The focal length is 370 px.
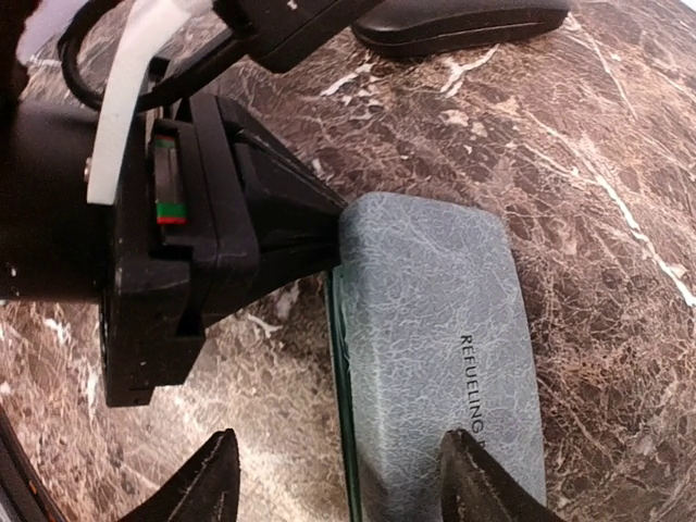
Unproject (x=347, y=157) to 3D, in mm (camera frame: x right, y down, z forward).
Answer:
(5, -55, 192)

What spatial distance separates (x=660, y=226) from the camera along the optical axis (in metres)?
0.16

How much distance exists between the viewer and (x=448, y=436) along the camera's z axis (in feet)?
0.30

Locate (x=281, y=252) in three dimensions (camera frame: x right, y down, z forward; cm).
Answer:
(-1.9, -0.3, 12.2)

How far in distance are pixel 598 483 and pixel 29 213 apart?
228mm

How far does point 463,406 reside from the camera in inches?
4.00

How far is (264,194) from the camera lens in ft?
0.28

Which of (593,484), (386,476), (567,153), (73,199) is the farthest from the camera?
(567,153)

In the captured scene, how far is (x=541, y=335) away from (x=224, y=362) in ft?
0.48

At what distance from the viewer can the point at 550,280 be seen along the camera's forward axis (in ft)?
0.52

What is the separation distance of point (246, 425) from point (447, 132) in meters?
0.18

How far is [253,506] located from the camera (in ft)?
0.46

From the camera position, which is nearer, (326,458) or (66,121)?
(66,121)

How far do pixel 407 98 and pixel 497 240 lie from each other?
0.11 metres

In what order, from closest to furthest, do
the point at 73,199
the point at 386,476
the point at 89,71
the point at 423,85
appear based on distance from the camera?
the point at 73,199 < the point at 386,476 < the point at 423,85 < the point at 89,71

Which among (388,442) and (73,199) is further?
(388,442)

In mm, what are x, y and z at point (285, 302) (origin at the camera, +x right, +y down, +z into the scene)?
(-24, 19, 170)

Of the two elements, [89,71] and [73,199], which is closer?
[73,199]

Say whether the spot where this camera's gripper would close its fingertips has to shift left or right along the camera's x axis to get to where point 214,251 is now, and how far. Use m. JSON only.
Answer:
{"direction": "left", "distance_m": 0.023}

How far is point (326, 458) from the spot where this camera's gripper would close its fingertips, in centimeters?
6.2

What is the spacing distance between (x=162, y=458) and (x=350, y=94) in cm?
22.4

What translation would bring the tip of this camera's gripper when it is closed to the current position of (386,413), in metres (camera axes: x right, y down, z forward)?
(0.013, -0.011, 0.002)

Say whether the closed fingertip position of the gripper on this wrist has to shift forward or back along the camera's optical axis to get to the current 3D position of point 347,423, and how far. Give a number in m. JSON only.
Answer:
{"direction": "forward", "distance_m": 0.055}

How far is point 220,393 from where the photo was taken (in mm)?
161

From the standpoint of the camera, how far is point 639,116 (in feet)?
0.59

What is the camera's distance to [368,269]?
10.6 centimetres

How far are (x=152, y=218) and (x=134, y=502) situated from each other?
17.1 centimetres
